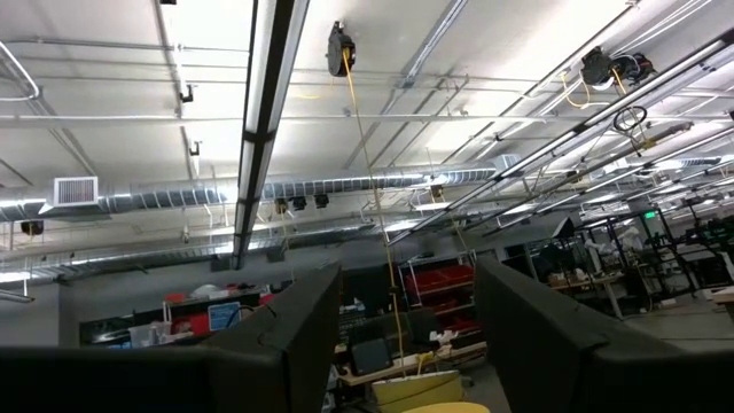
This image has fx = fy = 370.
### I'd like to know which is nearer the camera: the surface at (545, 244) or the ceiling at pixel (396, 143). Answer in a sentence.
Of the surface at (545, 244) and the ceiling at pixel (396, 143), the camera is closer to the ceiling at pixel (396, 143).

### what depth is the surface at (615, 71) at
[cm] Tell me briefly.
The depth of the surface at (615, 71) is 330 cm.

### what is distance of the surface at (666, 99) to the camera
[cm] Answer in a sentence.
In camera coordinates, the surface at (666, 99) has a depth of 388 cm.

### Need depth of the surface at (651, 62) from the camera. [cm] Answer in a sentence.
The distance from the camera to the surface at (651, 62) is 347 cm.

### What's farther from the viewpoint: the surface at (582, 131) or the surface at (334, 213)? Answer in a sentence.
Of the surface at (582, 131) and the surface at (334, 213), the more distant from the viewpoint is the surface at (334, 213).

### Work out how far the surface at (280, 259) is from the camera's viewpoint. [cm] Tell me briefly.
The depth of the surface at (280, 259) is 521 cm.

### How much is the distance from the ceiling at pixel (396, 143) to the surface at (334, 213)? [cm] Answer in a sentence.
Between the ceiling at pixel (396, 143) and the surface at (334, 213), the distance is 155 cm.

